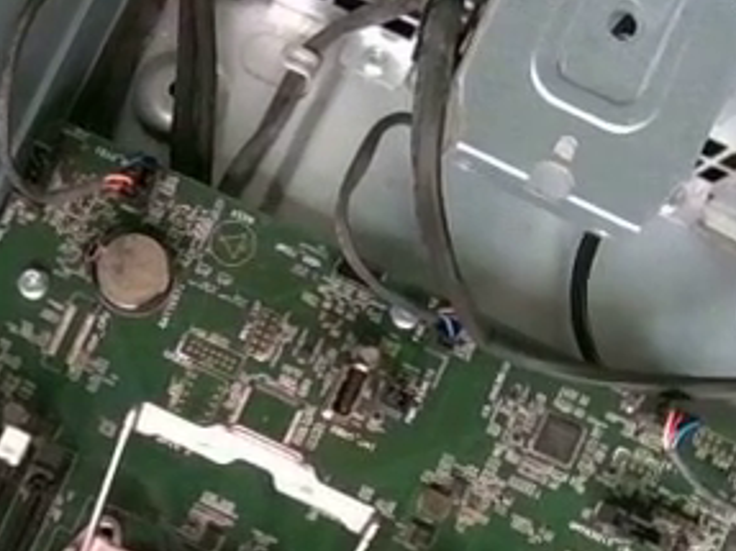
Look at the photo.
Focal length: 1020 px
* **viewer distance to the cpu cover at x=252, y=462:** 26.7 centimeters.
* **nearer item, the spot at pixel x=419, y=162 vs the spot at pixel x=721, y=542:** The spot at pixel x=419, y=162.
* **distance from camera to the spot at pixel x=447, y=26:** 21.8 centimeters.
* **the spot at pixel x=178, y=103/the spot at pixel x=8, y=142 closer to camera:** The spot at pixel x=8, y=142.
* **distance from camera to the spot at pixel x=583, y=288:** 28.9 centimeters.
